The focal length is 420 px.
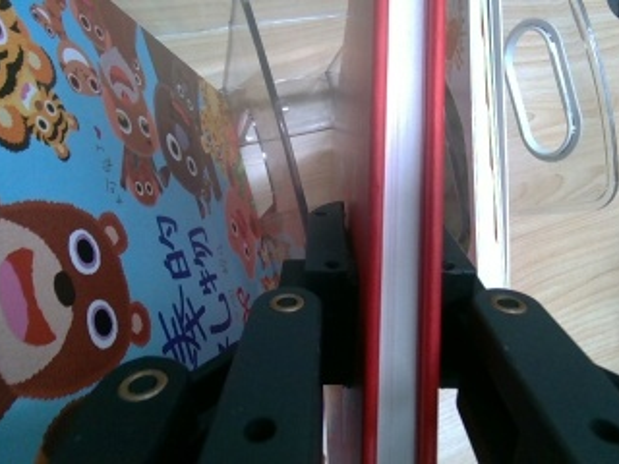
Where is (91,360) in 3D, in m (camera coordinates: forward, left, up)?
(0.104, 0.053, -0.031)

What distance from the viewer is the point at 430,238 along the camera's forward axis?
2.83 inches

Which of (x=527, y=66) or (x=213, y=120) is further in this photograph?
(x=527, y=66)

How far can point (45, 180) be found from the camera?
0.105m

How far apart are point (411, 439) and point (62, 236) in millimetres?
92

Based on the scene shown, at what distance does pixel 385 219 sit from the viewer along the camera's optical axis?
0.073 metres

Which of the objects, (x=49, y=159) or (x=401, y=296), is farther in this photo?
(x=49, y=159)

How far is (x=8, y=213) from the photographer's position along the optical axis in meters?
0.092

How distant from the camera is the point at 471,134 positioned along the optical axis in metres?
0.204

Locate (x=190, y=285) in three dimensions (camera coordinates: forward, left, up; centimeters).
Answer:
(16.5, 4.6, -2.1)

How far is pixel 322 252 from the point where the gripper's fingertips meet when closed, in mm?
22

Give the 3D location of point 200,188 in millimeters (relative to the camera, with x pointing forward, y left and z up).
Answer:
(201, 51, 21)

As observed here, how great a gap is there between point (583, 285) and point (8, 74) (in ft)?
1.418

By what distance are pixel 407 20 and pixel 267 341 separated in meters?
0.060

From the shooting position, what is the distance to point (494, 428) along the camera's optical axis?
0.225 ft

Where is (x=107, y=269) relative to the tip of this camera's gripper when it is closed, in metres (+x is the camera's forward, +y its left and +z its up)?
(0.008, 0.071, -0.009)

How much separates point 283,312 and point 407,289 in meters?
0.022

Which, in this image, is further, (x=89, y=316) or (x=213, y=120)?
(x=213, y=120)

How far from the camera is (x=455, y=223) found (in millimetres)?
211

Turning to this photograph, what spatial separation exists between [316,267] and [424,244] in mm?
23

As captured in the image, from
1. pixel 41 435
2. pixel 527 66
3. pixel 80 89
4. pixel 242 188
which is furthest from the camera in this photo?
pixel 527 66

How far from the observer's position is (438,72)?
2.88 inches

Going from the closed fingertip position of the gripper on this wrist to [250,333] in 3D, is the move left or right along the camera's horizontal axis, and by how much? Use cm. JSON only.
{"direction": "left", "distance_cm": 2.5}

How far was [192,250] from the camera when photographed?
6.91 inches

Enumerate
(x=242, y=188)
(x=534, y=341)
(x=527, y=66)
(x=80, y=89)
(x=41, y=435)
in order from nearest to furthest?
(x=534, y=341) < (x=41, y=435) < (x=80, y=89) < (x=242, y=188) < (x=527, y=66)

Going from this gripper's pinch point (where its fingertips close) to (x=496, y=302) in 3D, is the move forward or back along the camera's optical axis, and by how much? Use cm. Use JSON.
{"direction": "back", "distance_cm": 3.6}

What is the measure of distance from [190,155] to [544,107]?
0.334m
